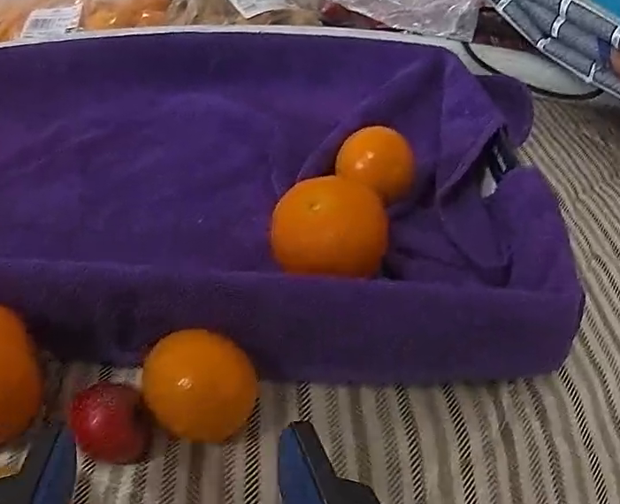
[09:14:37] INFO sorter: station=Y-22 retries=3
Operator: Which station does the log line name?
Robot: The log line names station Y-22.
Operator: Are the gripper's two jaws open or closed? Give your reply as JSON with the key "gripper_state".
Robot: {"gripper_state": "open"}
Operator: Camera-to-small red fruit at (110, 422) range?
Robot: Approximately 13.3 cm.
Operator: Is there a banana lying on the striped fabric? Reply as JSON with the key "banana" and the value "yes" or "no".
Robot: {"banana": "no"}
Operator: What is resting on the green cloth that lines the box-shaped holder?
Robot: The cloth is purple; two orange fruits.
